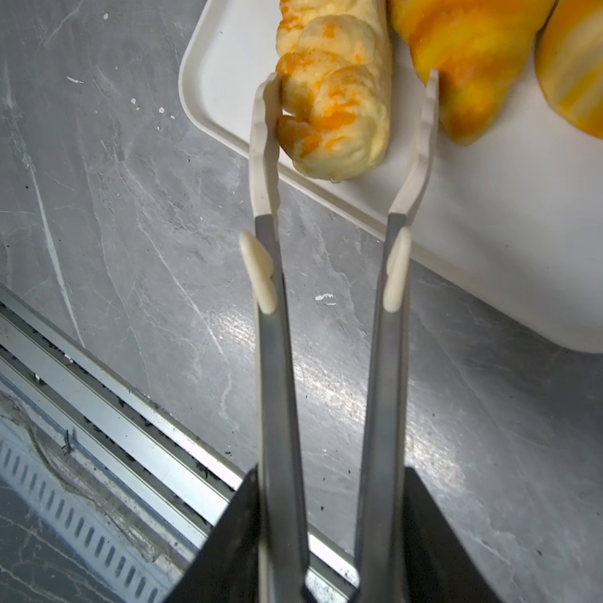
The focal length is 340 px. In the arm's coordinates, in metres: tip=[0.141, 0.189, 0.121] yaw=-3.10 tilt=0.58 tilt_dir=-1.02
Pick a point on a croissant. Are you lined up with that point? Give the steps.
Croissant: at (332, 34)
Going straight down, the gripper lands at: (326, 484)
Offset right in the picture ≈ -0.015 m
Offset up in the picture ≈ 0.165 m
Picture right, in the arm's axes = (cos(yaw), sin(yaw)) = (cos(-3.10), sin(-3.10)) = (-0.999, -0.042)
Picture up, in the arm's axes = (-sin(yaw), cos(yaw)) = (0.042, -0.999)
Move = offset right * picture right + offset up * picture up = -0.015 * (-0.999, -0.042) + 0.165 * (0.042, -0.999) = (0.022, -0.164) m
Target = tip + move = (0.141, 0.189) + (0.022, -0.164) = (0.163, 0.025) m
Length of the move = sqrt(0.022^2 + (-0.164)^2) = 0.165 m
Lined up (within 0.02 m)? 0.165 >= 0.02, so no
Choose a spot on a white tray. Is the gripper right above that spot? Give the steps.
White tray: at (577, 229)
Going straight down, the gripper lands at: (326, 484)
Offset right in the picture ≈ 0.099 m
Offset up in the picture ≈ 0.083 m
Picture right, in the arm's axes = (cos(yaw), sin(yaw)) = (cos(-3.10), sin(-3.10)) = (-0.999, -0.042)
Picture up, in the arm's axes = (-sin(yaw), cos(yaw)) = (0.042, -0.999)
Move = offset right * picture right + offset up * picture up = 0.099 * (-0.999, -0.042) + 0.083 * (0.042, -0.999) = (-0.095, -0.087) m
Target = tip + move = (0.141, 0.189) + (-0.095, -0.087) = (0.046, 0.102) m
Length of the move = sqrt((-0.095)^2 + (-0.087)^2) = 0.129 m
Lined up (within 0.02 m)? 0.129 >= 0.02, so no
